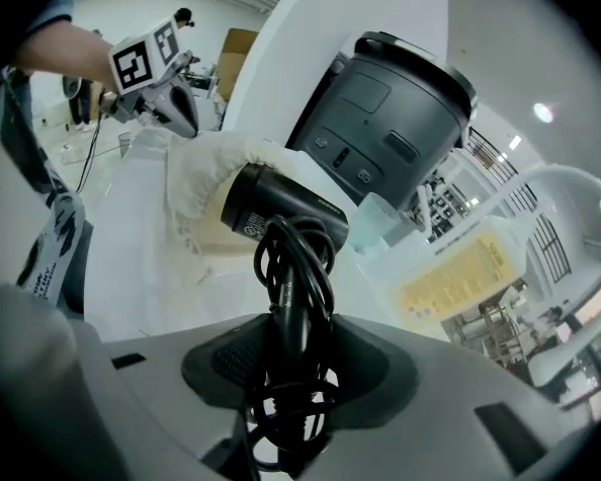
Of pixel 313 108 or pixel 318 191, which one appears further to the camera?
pixel 313 108

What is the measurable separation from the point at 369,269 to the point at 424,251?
10.7 cm

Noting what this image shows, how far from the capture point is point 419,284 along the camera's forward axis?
20.1 centimetres

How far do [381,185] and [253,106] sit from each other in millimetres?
536

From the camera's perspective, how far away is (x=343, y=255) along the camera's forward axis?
0.301 metres

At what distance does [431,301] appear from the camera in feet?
0.597

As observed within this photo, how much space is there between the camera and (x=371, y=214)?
263mm

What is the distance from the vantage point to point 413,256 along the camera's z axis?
214 millimetres

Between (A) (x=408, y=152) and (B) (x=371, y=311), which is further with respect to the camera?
(A) (x=408, y=152)

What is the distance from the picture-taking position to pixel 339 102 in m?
0.458

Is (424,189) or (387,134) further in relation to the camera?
(387,134)

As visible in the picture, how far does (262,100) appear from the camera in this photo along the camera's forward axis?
41.8cm

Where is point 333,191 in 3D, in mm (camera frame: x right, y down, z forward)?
(88, -131, 396)

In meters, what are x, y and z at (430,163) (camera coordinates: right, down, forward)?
(0.441, -0.263, 0.391)

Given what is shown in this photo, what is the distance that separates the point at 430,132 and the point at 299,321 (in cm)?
61.8

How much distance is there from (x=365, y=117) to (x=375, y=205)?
1.348 ft

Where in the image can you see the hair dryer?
(283, 209)

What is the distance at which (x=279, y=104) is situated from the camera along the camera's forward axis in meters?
0.458
